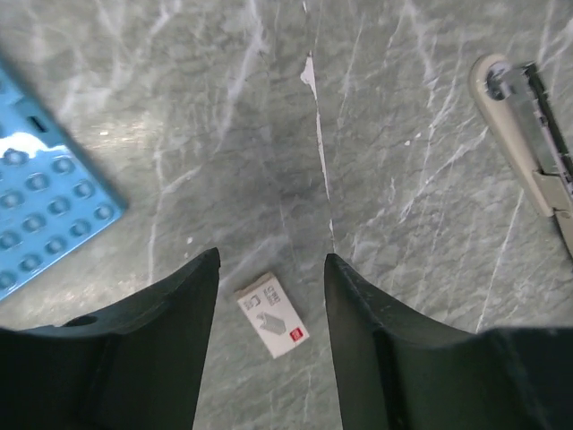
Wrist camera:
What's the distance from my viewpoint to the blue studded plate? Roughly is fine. 19 centimetres
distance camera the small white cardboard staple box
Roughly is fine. 24 centimetres
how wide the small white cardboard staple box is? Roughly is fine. 3 centimetres
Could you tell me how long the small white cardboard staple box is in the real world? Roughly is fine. 6 centimetres
